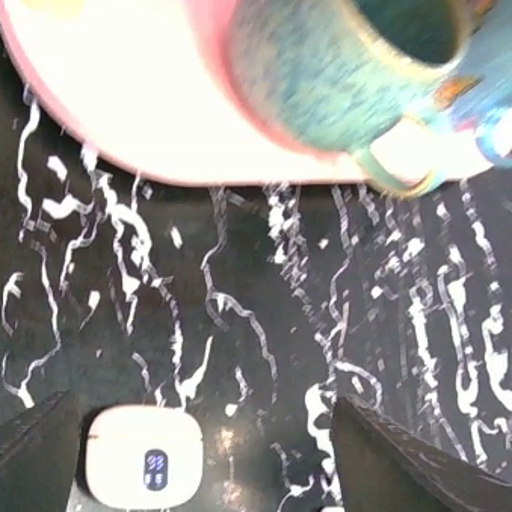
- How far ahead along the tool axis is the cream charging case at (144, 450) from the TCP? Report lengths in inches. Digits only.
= 1.7
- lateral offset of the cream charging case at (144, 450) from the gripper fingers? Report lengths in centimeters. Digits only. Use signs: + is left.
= 2.8
